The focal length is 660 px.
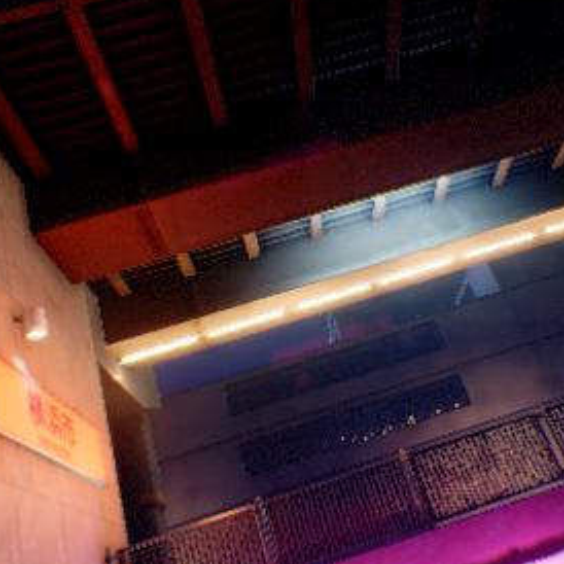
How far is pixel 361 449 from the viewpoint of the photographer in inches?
1222

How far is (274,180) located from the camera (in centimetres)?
1272

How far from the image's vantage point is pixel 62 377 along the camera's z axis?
1144 centimetres

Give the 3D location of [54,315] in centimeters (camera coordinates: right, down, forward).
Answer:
(-407, 59, 1200)

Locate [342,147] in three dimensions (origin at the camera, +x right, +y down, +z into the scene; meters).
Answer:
(1.18, -2.58, 12.44)

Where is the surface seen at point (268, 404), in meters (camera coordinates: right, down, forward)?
(-0.60, 5.96, 32.52)

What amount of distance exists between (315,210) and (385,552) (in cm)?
703

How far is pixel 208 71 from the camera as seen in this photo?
11.6 m

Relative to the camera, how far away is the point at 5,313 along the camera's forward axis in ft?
31.7

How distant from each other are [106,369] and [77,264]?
3744mm

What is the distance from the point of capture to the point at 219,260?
1777cm

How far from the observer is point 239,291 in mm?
17322

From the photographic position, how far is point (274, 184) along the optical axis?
12.8m

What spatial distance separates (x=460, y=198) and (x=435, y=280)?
4356cm

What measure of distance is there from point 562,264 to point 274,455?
1794 cm

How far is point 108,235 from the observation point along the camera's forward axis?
1278cm

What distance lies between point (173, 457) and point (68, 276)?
1984 centimetres

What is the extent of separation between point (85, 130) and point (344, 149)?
16.1ft
